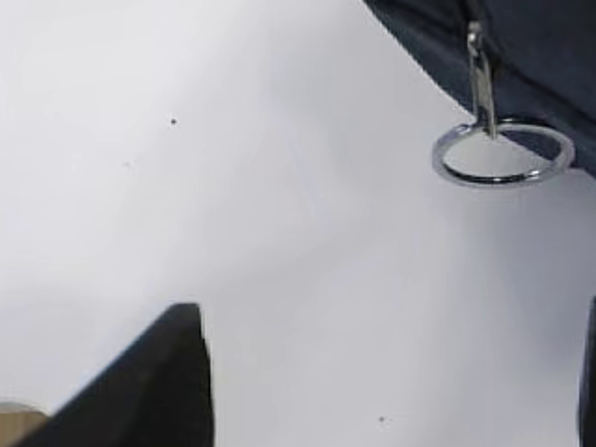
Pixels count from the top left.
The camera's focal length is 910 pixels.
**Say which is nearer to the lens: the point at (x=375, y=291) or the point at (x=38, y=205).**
Looks like the point at (x=375, y=291).

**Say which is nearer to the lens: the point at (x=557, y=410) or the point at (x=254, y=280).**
Looks like the point at (x=557, y=410).

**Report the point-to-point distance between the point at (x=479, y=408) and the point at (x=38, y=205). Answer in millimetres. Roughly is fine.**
Straight line: 208 millimeters.

